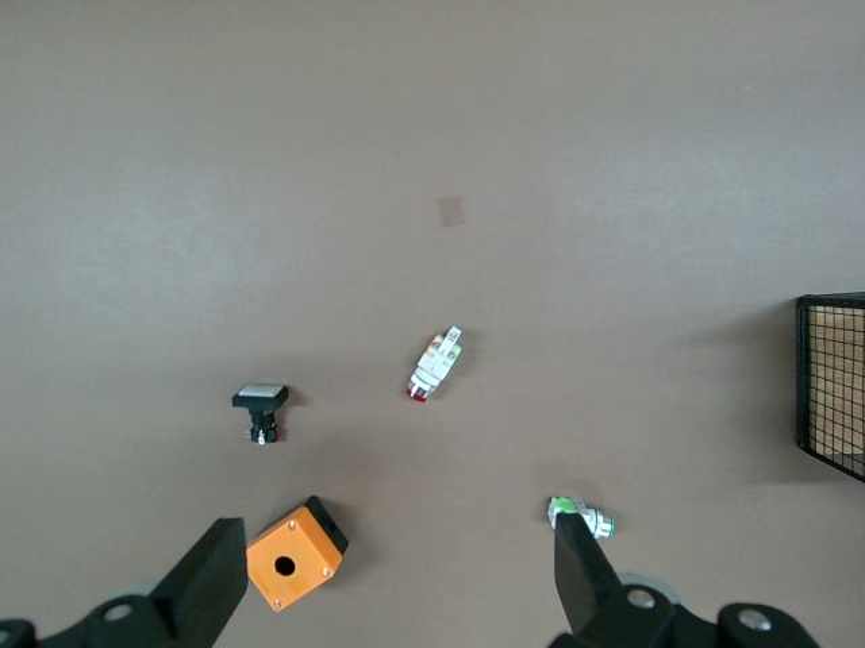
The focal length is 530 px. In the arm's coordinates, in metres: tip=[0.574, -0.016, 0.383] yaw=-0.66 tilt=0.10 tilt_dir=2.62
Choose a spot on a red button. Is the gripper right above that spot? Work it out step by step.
Red button: pixel (435, 365)
Spot straight below the gripper: (463, 350)
Error right in the image ≈ -0.027 m
Error up in the image ≈ -0.011 m
Image right, in the arm's axes = (cos(yaw), sin(yaw)) = (cos(-0.66), sin(-0.66)) = (0.790, -0.613)
Image up, in the arm's axes = (-sin(yaw), cos(yaw)) = (0.613, 0.790)
Move = error right × image right + error up × image up = -0.027 × (0.790, -0.613) + (-0.011) × (0.613, 0.790) = (-0.028, 0.008) m
New position = tip + move = (0.574, -0.016) + (-0.028, 0.008) = (0.546, -0.008) m
Length of the move = √((-0.028)² + 0.008²) = 0.029 m
Lined up (within 0.02 m)? 0.029 ≥ 0.02, so no
